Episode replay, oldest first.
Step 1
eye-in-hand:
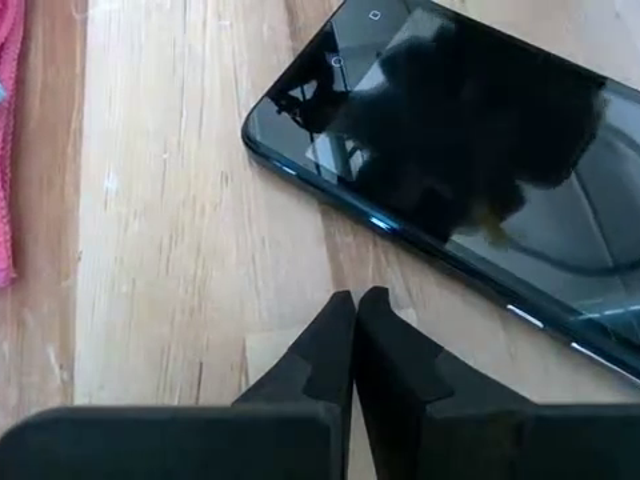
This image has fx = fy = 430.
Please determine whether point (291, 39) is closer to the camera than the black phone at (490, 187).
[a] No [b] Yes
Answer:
[a] No
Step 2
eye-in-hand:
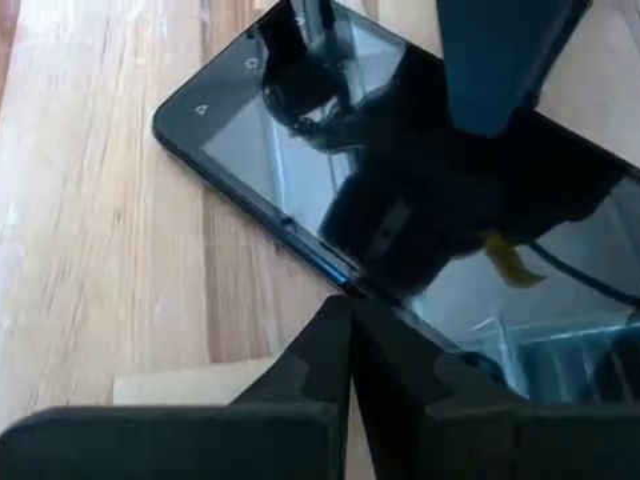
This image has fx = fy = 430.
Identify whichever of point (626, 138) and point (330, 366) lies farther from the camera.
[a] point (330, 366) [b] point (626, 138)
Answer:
[b] point (626, 138)
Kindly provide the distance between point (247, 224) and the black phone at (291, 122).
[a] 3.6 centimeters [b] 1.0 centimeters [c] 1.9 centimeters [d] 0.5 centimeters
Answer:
[a] 3.6 centimeters
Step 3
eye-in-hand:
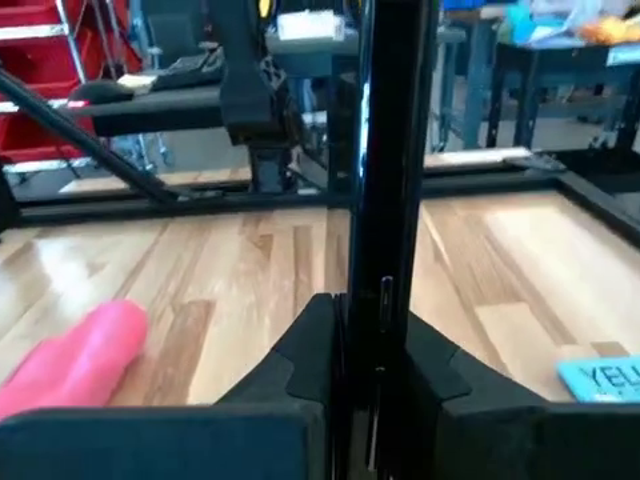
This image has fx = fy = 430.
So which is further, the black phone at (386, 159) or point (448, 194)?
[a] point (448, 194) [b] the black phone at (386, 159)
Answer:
[a] point (448, 194)
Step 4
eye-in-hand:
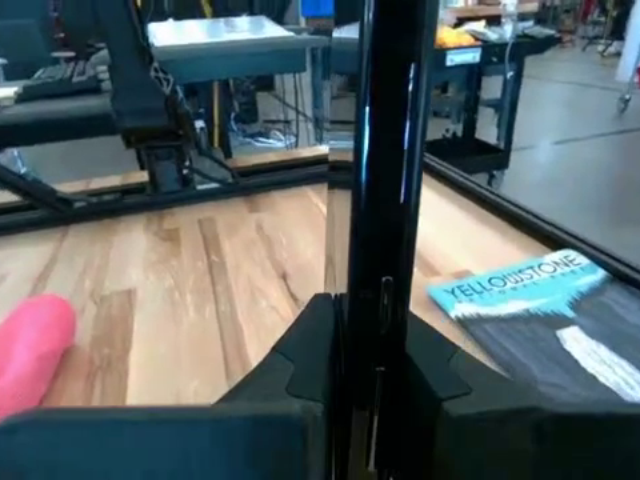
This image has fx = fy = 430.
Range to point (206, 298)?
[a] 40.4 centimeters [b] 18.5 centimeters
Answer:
[a] 40.4 centimeters
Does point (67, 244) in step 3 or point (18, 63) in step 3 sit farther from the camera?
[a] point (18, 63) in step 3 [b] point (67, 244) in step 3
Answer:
[a] point (18, 63) in step 3
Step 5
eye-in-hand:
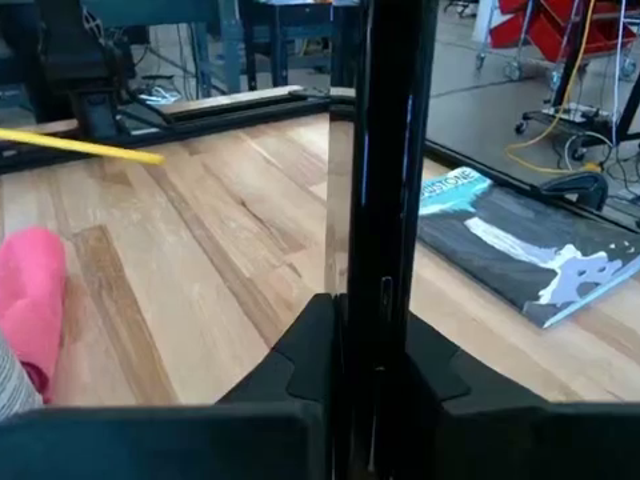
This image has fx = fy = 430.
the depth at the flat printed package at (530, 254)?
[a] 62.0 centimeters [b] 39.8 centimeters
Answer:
[b] 39.8 centimeters
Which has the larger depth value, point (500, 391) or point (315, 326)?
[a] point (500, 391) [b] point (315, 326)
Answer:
[b] point (315, 326)
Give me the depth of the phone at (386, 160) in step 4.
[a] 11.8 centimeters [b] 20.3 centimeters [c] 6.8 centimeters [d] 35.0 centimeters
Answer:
[c] 6.8 centimeters
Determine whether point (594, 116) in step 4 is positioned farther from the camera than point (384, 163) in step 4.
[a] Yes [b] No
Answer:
[a] Yes
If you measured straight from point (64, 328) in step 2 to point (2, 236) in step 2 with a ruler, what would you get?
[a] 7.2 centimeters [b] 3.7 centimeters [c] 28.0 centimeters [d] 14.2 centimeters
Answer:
[b] 3.7 centimeters
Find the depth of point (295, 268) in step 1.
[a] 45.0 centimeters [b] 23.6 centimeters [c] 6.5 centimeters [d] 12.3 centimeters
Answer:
[d] 12.3 centimeters
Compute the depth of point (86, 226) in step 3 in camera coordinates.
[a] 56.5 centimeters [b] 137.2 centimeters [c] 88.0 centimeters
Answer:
[a] 56.5 centimeters
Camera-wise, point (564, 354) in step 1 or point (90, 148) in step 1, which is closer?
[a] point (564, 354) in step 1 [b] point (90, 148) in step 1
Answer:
[a] point (564, 354) in step 1
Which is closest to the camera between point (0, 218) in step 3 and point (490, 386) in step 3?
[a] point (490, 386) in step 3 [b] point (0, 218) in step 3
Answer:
[a] point (490, 386) in step 3
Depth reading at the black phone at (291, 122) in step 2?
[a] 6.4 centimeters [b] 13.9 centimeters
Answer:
[b] 13.9 centimeters
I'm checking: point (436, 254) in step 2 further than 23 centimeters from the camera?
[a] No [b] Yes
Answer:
[a] No
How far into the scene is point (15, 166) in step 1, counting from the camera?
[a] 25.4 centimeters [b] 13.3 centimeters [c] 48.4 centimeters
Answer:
[b] 13.3 centimeters
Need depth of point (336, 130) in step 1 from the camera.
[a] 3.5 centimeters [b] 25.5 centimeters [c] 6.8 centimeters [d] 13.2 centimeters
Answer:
[d] 13.2 centimeters
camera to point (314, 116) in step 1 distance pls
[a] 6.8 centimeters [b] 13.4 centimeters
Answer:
[b] 13.4 centimeters
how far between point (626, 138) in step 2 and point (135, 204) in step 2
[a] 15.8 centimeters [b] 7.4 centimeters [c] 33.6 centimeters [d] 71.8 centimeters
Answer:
[a] 15.8 centimeters
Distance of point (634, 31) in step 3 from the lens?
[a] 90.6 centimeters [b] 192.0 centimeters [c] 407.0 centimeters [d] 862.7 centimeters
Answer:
[b] 192.0 centimeters
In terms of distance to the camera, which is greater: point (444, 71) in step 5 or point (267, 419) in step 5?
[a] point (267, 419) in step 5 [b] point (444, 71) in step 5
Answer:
[b] point (444, 71) in step 5
